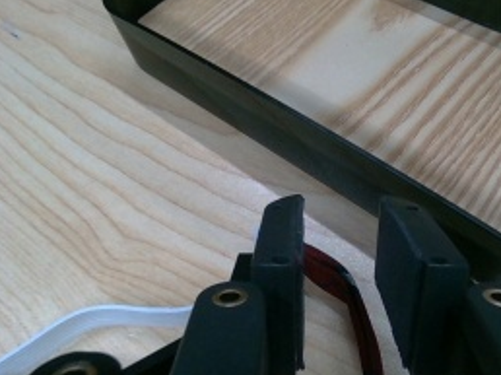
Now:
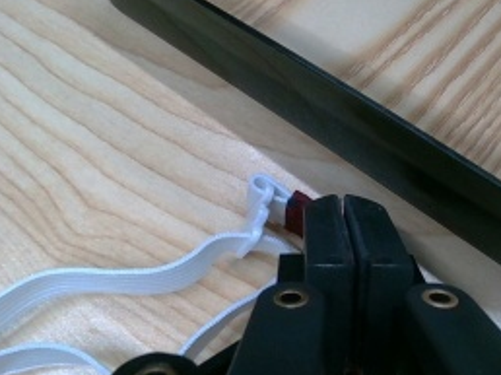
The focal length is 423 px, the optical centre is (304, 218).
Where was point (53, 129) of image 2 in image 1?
[92, 172]
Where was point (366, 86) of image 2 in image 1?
[352, 132]
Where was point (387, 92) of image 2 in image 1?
[369, 136]
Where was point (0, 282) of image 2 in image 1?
[52, 300]
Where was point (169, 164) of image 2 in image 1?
[191, 199]
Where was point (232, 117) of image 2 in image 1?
[242, 159]
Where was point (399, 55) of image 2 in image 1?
[379, 105]
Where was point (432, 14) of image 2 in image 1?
[406, 71]
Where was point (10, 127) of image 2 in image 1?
[56, 171]
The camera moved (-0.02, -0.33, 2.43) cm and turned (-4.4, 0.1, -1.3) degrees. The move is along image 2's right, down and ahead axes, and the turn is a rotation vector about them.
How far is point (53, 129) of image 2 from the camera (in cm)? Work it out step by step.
Same point in image 1: (92, 172)
Lens distortion: small
Without the rotation = (92, 172) rotated by (4.4, -0.1, 1.3) degrees = (90, 134)
Disparity in x = 90 - 53 = 37 px
Pixels from centre = 90 - 304 = -214 px
Depth = (focal length * move right - pixels from centre * move ahead) / disparity = (423 * (-0.02) - (-214) * 2.43) / 37 = (-8.46 - (-520.02)) / 37 = 511.56 / 37 = 13.8 cm
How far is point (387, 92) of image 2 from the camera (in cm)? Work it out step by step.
Same point in image 1: (369, 136)
Lens distortion: small
Without the rotation = (369, 136) rotated by (4.4, -0.1, 1.3) degrees = (372, 103)
Disparity in x = 372 - 387 = -15 px
Pixels from centre = 372 - 304 = 68 px
Depth = (focal length * move right - pixels from centre * move ahead) / disparity = (423 * (-0.02) - 68 * 2.43) / (-15) = (-8.46 - 165.24) / (-15) = -173.7 / (-15) = 11.6 cm
